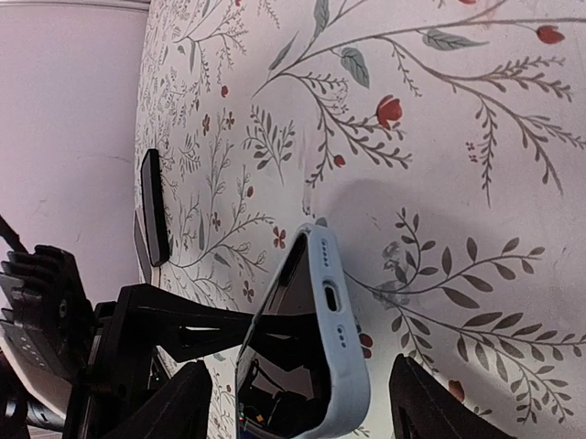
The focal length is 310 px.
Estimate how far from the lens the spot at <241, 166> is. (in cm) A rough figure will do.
19 centimetres

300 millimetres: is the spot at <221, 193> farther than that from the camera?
no

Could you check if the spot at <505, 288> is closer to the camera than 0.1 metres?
yes

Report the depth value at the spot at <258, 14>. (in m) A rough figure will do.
0.17 metres

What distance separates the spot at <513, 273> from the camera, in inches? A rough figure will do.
3 inches

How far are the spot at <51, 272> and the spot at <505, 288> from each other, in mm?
145 millimetres

